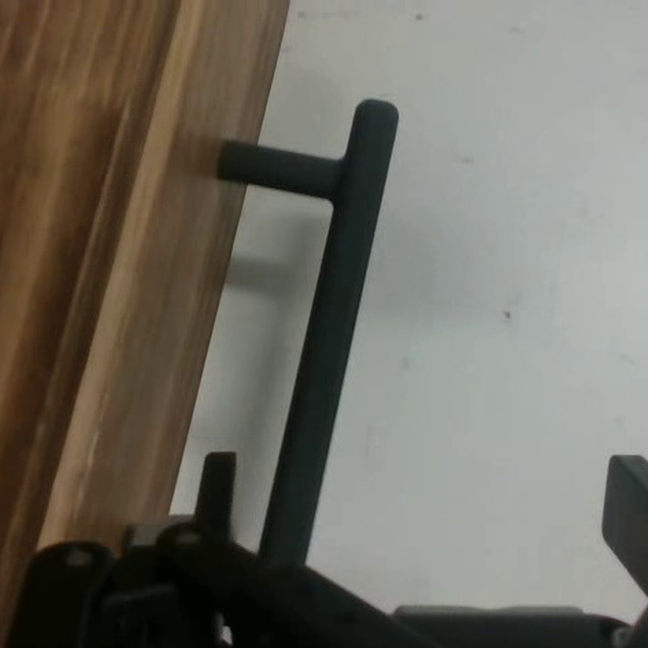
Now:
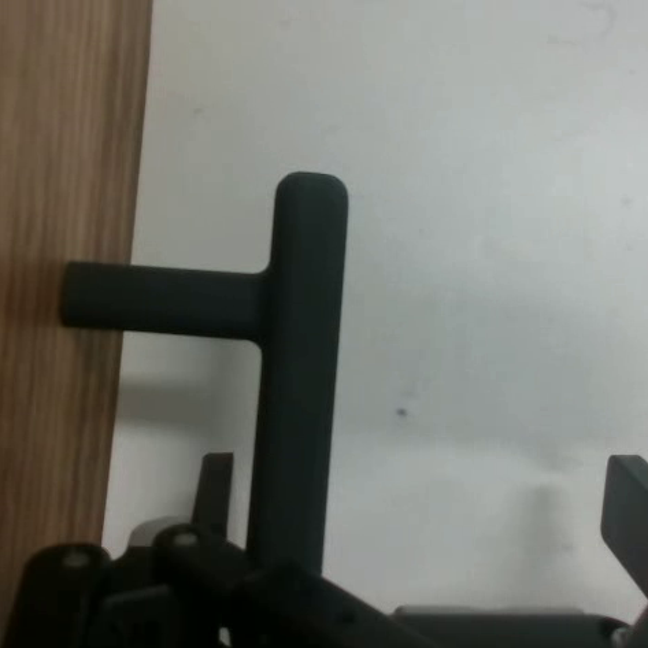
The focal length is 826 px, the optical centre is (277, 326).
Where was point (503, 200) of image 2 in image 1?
[598, 178]
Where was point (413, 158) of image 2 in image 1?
[536, 142]
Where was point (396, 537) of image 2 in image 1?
[494, 400]
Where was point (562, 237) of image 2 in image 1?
[638, 208]
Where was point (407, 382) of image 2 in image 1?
[514, 295]
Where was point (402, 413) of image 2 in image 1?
[507, 316]
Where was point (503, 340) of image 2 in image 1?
[587, 274]
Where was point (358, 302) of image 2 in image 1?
[485, 236]
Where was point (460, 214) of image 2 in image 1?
[566, 184]
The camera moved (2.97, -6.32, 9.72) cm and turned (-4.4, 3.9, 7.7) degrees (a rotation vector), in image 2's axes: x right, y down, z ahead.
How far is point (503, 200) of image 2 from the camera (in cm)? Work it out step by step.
Same point in image 1: (598, 178)
Lens distortion: small
Without the rotation = (598, 178) rotated by (4.4, -3.9, -7.7) degrees = (514, 78)
Shift in y = 78 - 200 = -122 px
Pixels from centre = 78 - 326 = -248 px
Depth = (focal length * move down - pixels from centre * move ahead) / shift = (826 * (-6.32) - (-248) * 9.72) / (-122) = (-5220.32 - (-2410.56)) / (-122) = -2809.76 / (-122) = 23.0 cm
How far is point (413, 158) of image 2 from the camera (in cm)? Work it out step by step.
Same point in image 1: (536, 142)
Lens distortion: small
Without the rotation = (536, 142) rotated by (4.4, -3.9, -7.7) degrees = (449, 49)
Shift in y = 49 - 158 = -109 px
Pixels from centre = 49 - 326 = -277 px
Depth = (focal length * move down - pixels from centre * move ahead) / shift = (826 * (-6.32) - (-277) * 9.72) / (-109) = (-5220.32 - (-2692.44)) / (-109) = -2527.88 / (-109) = 23.2 cm
